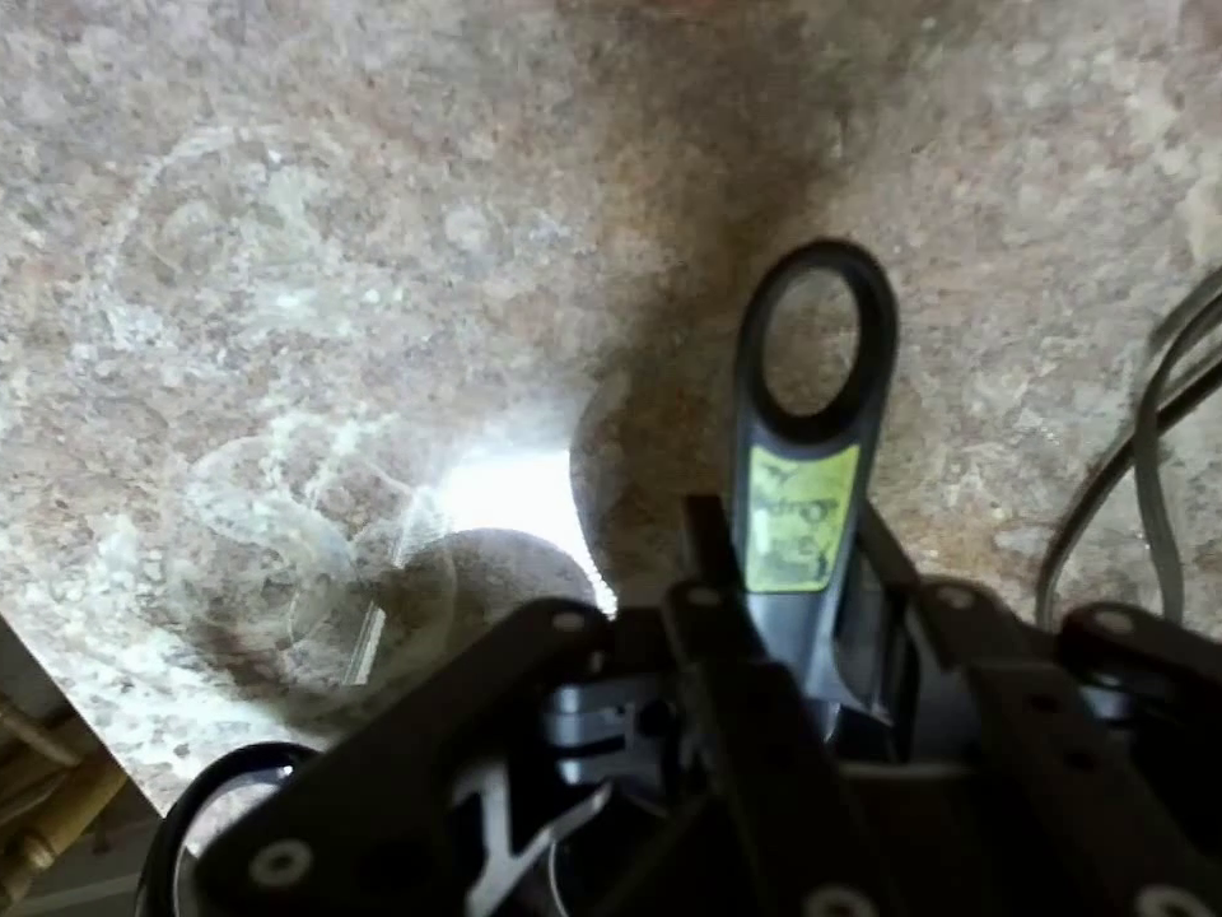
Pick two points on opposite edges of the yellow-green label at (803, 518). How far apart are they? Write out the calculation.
True size ≈ 1.5 cm
Opposite edges: (750, 515), (844, 521)
Apparent size = √((844 − 750)² + (521 − 515)²) = 94 px
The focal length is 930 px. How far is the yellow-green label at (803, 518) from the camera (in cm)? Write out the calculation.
Distance = focal length × true size / apparent size = 930 × 1.5 / 94 = 14.8 cm
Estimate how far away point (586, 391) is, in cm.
22.4
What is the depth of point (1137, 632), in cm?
11.7
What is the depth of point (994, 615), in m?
0.12
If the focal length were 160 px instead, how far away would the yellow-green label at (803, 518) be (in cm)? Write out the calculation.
Distance = focal length × true size / apparent size = 160 × 1.5 / 94 = 2.6 cm
